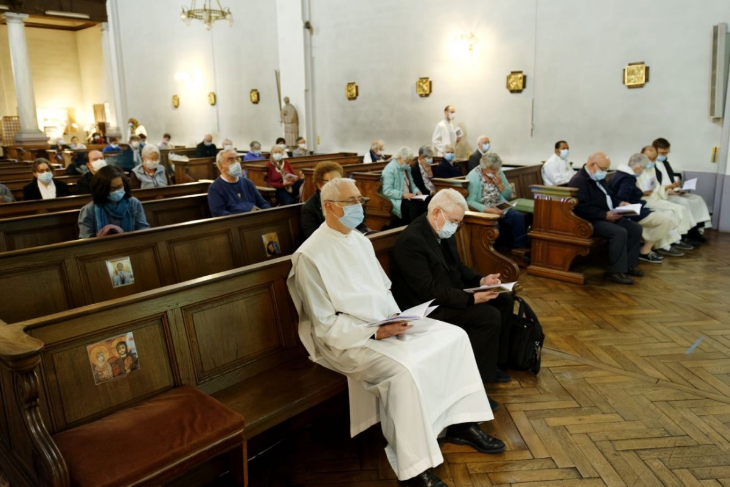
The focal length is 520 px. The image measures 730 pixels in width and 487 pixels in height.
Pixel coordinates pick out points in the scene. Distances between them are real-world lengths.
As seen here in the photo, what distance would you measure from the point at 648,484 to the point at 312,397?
1548 mm

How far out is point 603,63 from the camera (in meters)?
8.06

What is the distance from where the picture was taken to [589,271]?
18.4ft

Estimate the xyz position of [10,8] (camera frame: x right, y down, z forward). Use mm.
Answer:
(-9601, -6343, 14180)

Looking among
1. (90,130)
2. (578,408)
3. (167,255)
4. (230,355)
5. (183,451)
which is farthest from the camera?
(90,130)

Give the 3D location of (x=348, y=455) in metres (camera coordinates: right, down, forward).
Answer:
(-0.08, 1.06, 2.61)

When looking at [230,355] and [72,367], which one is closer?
[72,367]

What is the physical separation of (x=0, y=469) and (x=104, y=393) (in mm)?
772

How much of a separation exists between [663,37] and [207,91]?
11.9 metres

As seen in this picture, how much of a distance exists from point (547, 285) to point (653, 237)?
5.65 ft

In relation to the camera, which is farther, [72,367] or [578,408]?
[578,408]

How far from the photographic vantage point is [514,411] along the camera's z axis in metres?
2.96

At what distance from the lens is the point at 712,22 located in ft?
23.2

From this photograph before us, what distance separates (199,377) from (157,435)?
482 mm

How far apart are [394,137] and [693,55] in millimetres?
5546

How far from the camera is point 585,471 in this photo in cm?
243

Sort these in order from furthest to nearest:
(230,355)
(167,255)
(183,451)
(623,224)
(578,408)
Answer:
1. (623,224)
2. (167,255)
3. (578,408)
4. (230,355)
5. (183,451)

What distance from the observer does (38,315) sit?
296 centimetres

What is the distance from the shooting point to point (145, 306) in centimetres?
218

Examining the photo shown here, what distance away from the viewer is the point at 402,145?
434 inches

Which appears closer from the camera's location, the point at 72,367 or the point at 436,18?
the point at 72,367

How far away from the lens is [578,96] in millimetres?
8383

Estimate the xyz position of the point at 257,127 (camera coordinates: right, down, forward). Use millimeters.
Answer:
(-2867, -3077, 13922)
